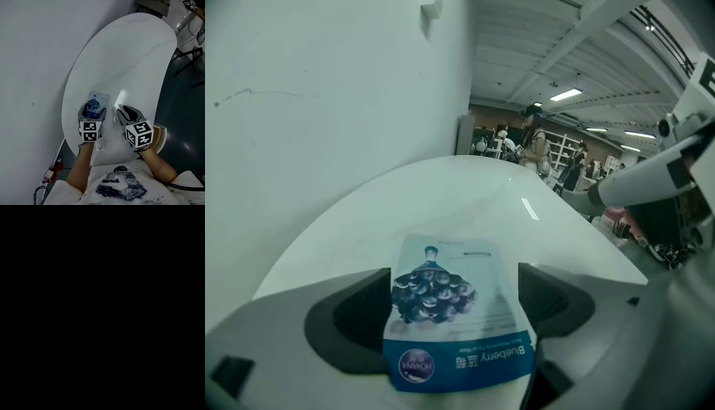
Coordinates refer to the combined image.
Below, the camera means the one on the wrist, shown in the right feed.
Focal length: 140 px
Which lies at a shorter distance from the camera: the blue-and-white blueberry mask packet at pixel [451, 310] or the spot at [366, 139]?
the blue-and-white blueberry mask packet at pixel [451, 310]
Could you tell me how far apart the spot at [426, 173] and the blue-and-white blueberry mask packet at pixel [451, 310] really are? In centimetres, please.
roughly 36.4 centimetres
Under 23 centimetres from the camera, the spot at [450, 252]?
yes
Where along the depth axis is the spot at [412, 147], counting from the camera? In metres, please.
roughly 0.478 metres
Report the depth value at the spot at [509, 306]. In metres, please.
roughly 0.115 metres
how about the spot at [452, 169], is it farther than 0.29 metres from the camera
yes
